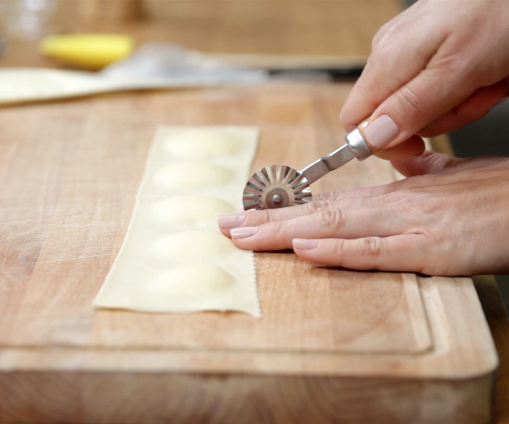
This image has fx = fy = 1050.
- true width of the metal shaft: 1cm
- the metal shaft distance to camera: 58cm
- the pasta wheel cutter z distance from camera: 58cm
